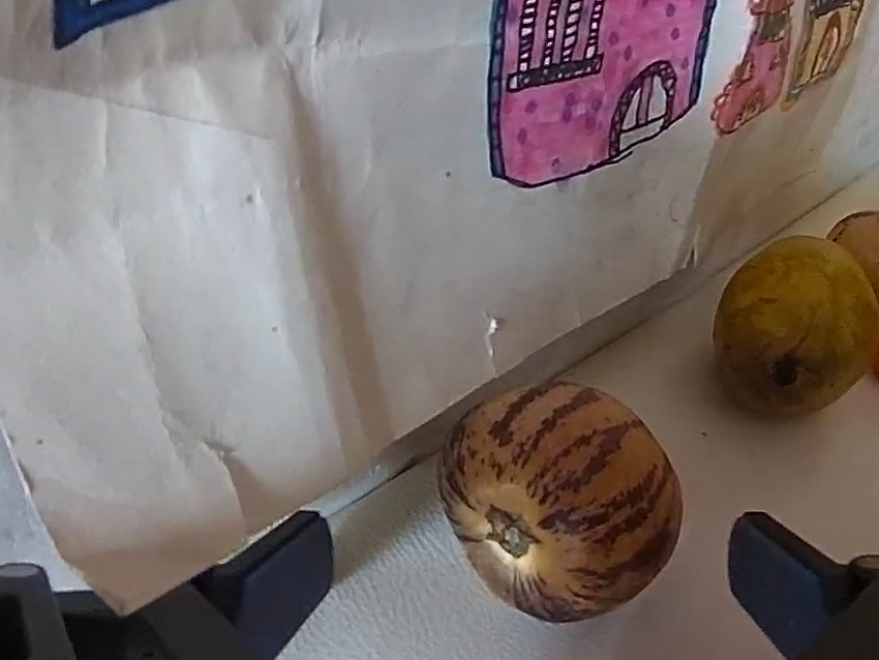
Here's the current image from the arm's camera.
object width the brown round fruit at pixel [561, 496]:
4.7 cm
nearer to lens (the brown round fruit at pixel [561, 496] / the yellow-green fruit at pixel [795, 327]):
The brown round fruit
